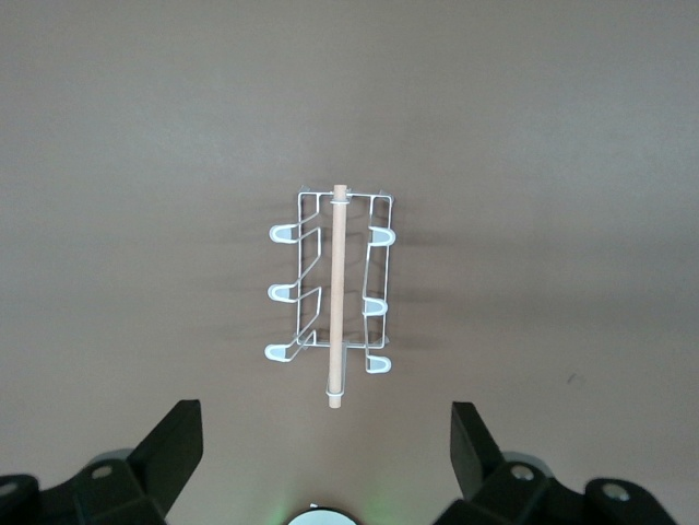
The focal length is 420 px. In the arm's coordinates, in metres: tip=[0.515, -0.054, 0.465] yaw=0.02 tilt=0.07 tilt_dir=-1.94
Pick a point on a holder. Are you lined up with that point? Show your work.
Holder: at (336, 287)
Spot straight below the gripper: (354, 260)
Gap right in the image ≈ -0.015 m
Gap up in the image ≈ -0.005 m
Image right, in the arm's axes = (cos(yaw), sin(yaw)) = (cos(0.02), sin(0.02)) = (1.000, 0.020)
Image up, in the arm's axes = (-sin(yaw), cos(yaw)) = (-0.020, 1.000)
Move = gap right × image right + gap up × image up = -0.015 × (1.000, 0.020) + (-0.005) × (-0.020, 1.000) = (-0.015, -0.005) m
Goal = tip + move = (0.515, -0.054) + (-0.015, -0.005) = (0.500, -0.059) m
Length of the move = √((-0.015)² + (-0.005)²) = 0.016 m
Lined up (within 0.02 m)? 0.016 < 0.02, so yes
